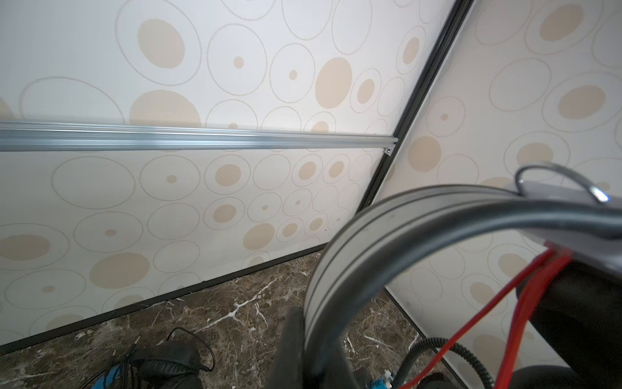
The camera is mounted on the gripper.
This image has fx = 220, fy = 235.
* **distance camera to pixel (x=139, y=301):** 21.9 inches.
* **point-to-point distance pixel (x=143, y=126)–pixel (x=246, y=150):** 7.5 inches.
* **pixel (x=157, y=355) depth from viewpoint:** 15.8 inches.
* **pixel (x=246, y=150) vs pixel (x=59, y=99) depth delta:** 7.7 inches.
